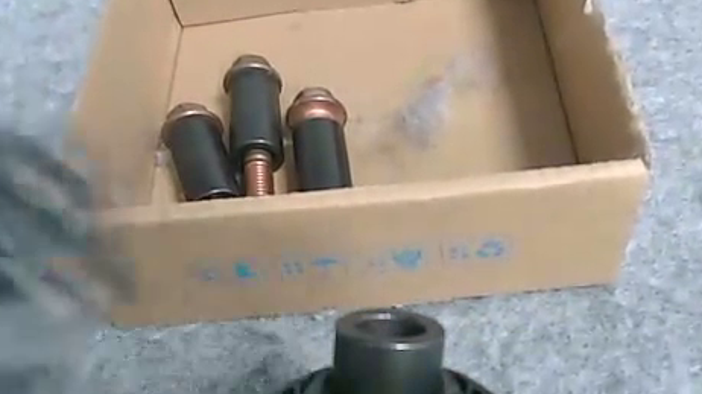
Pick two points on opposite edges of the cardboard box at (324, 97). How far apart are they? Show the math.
Real size ≈ 15.3 cm
Edge pixels: (77, 120), (622, 71)
Apparent size = sqrt((622 - 77)^2 + (120 - 71)^2) = 547 px
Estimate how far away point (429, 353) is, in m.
0.12
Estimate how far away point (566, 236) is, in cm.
18.1
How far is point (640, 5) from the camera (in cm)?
27.8
